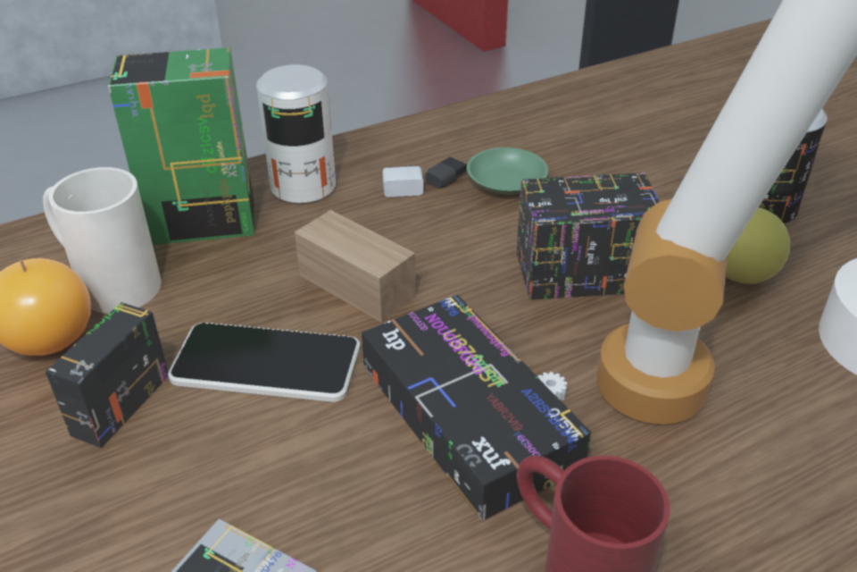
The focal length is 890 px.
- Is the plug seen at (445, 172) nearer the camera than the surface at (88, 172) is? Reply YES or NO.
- NO
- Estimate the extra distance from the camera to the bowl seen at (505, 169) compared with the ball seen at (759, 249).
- 18.7 cm
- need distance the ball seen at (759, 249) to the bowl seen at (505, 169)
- 28.6 cm
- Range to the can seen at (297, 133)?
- 83.7 cm
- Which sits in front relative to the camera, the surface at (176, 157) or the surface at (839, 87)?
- the surface at (176, 157)
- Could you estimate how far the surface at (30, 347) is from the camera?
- 69.1 cm
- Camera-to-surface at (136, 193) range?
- 72.7 cm
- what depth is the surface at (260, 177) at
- 93.1 cm
